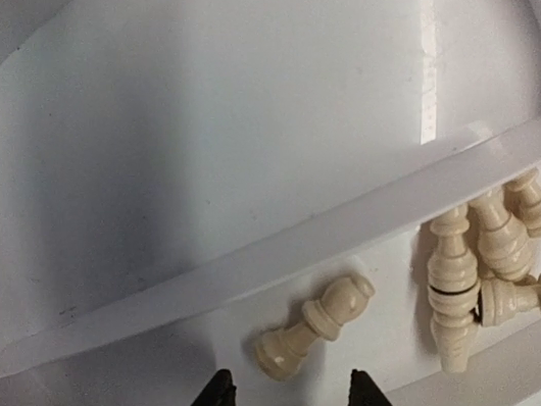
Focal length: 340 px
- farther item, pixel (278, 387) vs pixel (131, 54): Pixel (278, 387).
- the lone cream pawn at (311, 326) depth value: 3.9 inches.
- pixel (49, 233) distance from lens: 4.2 inches.
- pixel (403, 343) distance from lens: 4.3 inches.
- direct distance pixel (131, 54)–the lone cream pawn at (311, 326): 3.9 inches.
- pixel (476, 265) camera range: 3.5 inches.
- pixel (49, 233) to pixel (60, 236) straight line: 0.2 inches.
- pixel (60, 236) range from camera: 4.2 inches.
